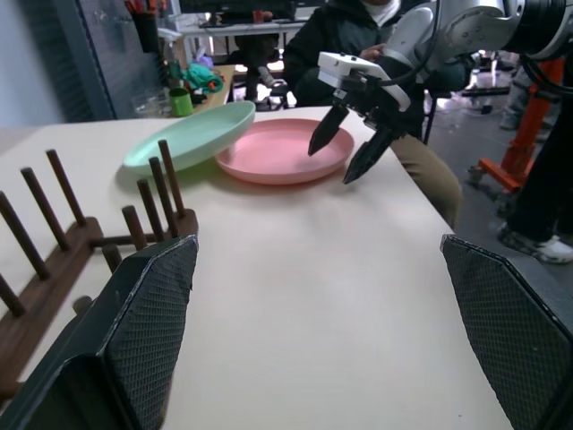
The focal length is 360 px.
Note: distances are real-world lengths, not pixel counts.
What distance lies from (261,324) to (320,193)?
0.650 ft

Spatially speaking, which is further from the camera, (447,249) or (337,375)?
(337,375)

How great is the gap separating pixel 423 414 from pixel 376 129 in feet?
0.946

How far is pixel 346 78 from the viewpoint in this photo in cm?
35.6

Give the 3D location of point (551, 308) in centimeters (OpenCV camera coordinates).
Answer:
(4.8, 1.6, 6.3)

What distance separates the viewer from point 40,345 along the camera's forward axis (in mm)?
241

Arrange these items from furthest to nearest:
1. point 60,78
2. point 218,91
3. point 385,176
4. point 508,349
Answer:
point 218,91 > point 60,78 > point 385,176 > point 508,349

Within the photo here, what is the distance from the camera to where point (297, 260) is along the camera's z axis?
311 mm

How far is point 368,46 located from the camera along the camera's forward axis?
1089mm

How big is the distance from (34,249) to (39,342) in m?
0.071

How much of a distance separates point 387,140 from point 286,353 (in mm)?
261

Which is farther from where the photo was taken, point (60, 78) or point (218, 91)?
point (218, 91)

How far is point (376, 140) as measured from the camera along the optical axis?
390mm

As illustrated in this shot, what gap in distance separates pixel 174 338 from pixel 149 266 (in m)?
0.019

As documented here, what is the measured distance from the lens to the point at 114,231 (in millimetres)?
364

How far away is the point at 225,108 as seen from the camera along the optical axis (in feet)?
1.795

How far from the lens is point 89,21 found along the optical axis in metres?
0.907

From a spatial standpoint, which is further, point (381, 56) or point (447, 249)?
point (381, 56)

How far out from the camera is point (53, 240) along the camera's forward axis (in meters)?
0.353

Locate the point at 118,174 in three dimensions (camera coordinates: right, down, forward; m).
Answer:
(-0.221, -0.058, 0.469)

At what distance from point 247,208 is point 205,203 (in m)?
0.050

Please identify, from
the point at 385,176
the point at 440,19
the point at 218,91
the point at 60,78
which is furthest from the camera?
the point at 218,91

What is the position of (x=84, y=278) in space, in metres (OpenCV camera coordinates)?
(-0.173, 0.052, 0.304)
